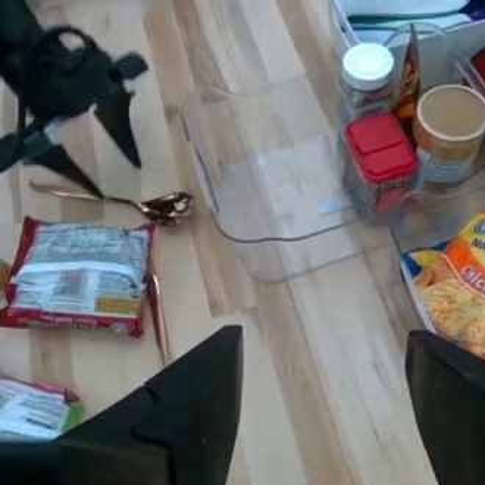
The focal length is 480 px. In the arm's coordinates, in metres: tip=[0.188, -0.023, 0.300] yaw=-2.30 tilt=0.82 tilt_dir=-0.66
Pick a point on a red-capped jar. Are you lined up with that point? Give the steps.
Red-capped jar: at (379, 156)
Where the gripper would land if lowered straight down: (325, 459)
Gap right in the image ≈ 0.055 m
Gap up in the image ≈ 0.234 m
Image right, in the arm's axes = (cos(yaw), sin(yaw)) = (cos(-2.30), sin(-2.30)) = (-0.666, -0.746)
Image up, in the arm's axes = (-sin(yaw), cos(yaw)) = (0.746, -0.666)
Move = gap right × image right + gap up × image up = 0.055 × (-0.666, -0.746) + 0.234 × (0.746, -0.666) = (0.138, -0.197) m
Goal = tip + move = (0.188, -0.023) + (0.138, -0.197) = (0.326, -0.220) m
Distance to move = √(0.138² + (-0.197)²) = 0.241 m
Lined up (within 0.02 m)? 0.241 ≥ 0.02, so no
